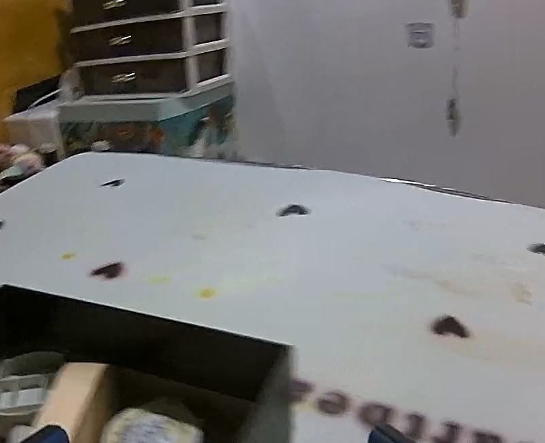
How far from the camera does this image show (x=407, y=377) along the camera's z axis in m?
0.293

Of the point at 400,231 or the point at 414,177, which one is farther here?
the point at 414,177

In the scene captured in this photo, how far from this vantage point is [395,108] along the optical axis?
3.580ft

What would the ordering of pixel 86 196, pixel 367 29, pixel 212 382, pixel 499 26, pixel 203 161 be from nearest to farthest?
pixel 212 382, pixel 86 196, pixel 203 161, pixel 499 26, pixel 367 29

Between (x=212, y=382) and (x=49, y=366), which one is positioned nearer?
(x=212, y=382)

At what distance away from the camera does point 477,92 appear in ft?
3.252

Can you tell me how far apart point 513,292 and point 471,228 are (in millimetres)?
107

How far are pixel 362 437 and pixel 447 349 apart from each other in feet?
0.320

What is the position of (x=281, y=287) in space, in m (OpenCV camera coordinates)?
(0.007, 0.051, 0.387)

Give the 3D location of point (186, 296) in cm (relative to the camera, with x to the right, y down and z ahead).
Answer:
(-6.6, 5.7, 38.1)

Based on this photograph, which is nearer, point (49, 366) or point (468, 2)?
point (49, 366)

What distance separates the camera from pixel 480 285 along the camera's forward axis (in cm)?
37.9

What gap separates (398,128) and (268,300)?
83.3cm

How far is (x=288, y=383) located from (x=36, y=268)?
31.3cm

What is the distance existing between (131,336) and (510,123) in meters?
0.971

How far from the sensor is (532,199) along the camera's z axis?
1.010 meters

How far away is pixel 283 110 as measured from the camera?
1.215 m

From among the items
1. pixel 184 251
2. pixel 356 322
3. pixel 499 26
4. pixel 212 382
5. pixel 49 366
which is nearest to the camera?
pixel 212 382

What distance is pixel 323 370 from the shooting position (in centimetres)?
30.1

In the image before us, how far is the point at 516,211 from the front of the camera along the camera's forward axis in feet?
1.632

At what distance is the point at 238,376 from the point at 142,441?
59 mm

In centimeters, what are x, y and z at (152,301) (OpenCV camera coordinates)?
(-9.2, 6.1, 37.8)

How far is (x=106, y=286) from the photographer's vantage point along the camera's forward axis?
0.399 metres
